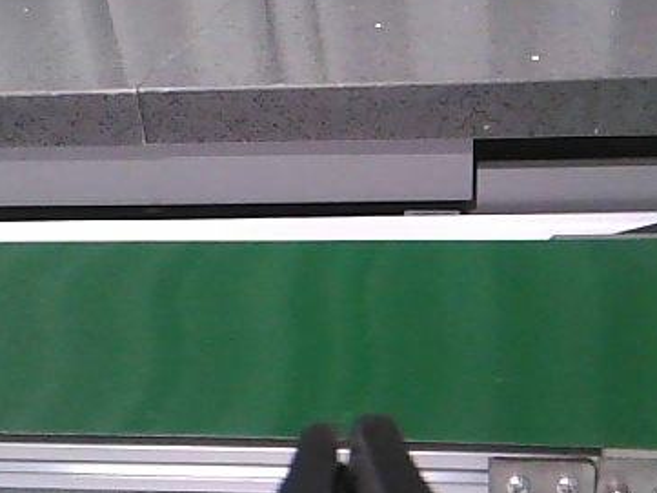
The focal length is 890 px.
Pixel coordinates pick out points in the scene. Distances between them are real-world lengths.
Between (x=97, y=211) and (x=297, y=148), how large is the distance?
6.33 inches

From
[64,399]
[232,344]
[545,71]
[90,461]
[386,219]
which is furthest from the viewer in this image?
[386,219]

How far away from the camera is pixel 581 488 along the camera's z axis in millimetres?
288

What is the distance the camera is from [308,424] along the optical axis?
309 millimetres

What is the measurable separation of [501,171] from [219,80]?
0.20 meters

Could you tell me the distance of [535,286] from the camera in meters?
0.38

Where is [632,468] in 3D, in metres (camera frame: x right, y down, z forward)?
(0.096, 0.070, 0.282)

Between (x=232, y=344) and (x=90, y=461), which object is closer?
(x=90, y=461)

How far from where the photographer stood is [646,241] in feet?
1.35

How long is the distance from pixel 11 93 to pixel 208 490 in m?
0.39

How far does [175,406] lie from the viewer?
32.3 centimetres

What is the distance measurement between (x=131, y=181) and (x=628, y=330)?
1.300 ft

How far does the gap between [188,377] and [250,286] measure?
71 millimetres

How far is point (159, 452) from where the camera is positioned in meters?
0.31

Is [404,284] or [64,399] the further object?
[404,284]

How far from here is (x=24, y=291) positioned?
1.340ft

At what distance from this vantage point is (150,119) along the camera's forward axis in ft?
1.97

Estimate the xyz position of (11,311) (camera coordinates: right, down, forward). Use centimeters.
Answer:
(-13.7, 2.8, 39.2)

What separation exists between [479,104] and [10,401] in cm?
35.1

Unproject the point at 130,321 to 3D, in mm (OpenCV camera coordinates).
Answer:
(-84, 31, 379)

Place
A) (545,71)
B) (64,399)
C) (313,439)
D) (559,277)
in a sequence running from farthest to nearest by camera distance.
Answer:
(545,71) > (559,277) > (64,399) > (313,439)

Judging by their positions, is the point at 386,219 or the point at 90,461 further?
the point at 386,219

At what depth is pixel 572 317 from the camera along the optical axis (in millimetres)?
359
